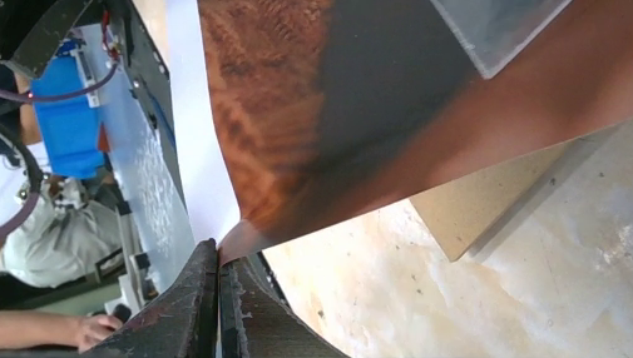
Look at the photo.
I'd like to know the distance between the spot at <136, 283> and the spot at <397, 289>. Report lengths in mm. 913
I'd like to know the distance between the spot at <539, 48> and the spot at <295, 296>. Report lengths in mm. 241
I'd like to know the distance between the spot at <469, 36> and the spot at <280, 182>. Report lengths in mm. 62
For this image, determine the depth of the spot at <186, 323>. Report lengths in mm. 86
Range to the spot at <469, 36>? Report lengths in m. 0.136
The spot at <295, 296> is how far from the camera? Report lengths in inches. 13.1
